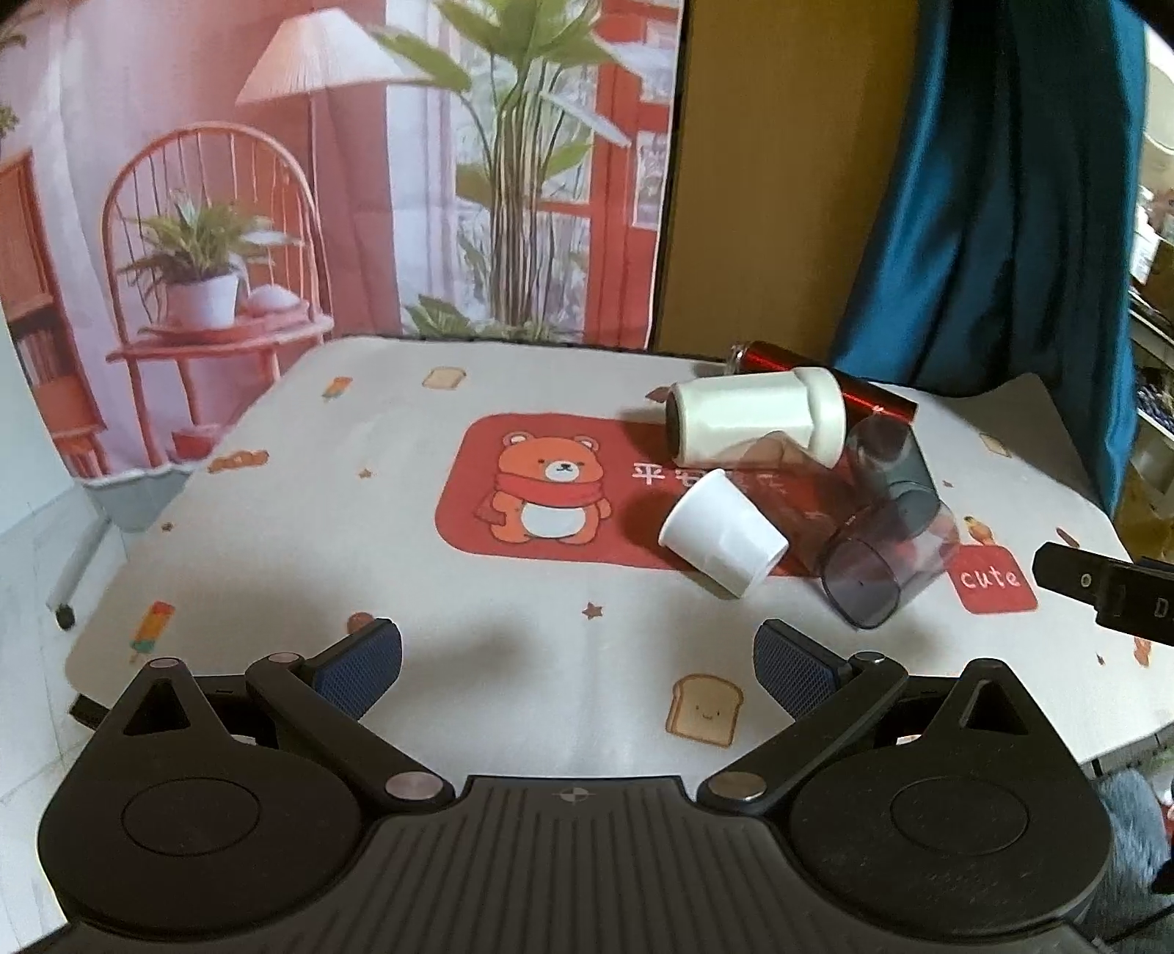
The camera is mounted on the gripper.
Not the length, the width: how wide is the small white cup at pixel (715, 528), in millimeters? 71 millimeters
